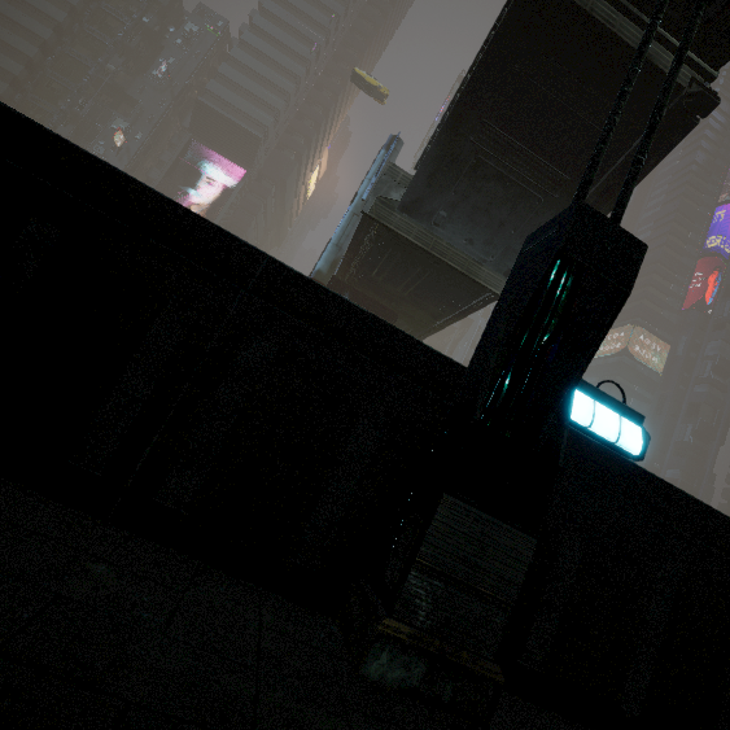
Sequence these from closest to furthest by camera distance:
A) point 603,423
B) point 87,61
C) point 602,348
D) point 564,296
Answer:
point 564,296, point 603,423, point 87,61, point 602,348

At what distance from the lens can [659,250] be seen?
77970 millimetres

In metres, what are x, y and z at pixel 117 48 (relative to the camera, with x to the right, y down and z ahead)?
(-32.27, -41.26, 55.74)

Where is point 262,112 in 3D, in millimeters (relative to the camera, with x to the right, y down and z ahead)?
(-13486, -33382, 55945)

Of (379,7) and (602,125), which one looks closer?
(602,125)

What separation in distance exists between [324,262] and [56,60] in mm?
62236

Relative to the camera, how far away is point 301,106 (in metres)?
63.8

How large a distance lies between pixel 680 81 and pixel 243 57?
62.8 m

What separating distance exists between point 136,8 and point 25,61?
1695cm

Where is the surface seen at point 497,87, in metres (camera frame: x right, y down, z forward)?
(3.16, -6.63, 10.07)

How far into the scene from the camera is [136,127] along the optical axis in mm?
56459

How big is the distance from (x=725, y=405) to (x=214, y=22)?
98.8 metres

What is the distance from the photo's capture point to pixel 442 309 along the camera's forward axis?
16.9m

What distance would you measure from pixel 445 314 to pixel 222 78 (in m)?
56.4

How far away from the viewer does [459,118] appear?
421 inches

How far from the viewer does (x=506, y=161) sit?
436 inches

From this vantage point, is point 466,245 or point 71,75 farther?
point 71,75

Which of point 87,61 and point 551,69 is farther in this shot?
point 87,61

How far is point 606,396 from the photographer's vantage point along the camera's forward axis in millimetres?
3513

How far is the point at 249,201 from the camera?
6009 cm

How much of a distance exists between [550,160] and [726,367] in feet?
267

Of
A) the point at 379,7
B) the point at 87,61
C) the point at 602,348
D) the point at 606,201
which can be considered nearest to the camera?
the point at 606,201

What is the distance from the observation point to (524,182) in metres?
11.3
